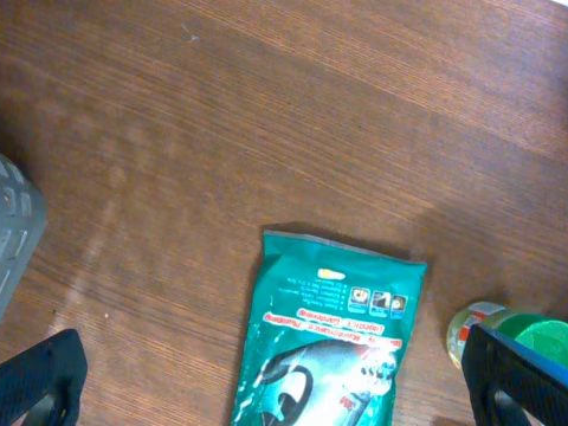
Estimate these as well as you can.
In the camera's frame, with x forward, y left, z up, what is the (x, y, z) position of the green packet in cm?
(31.2, -4.9, -6.3)
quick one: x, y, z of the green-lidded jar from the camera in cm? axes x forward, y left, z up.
(25.6, -17.9, -8.1)
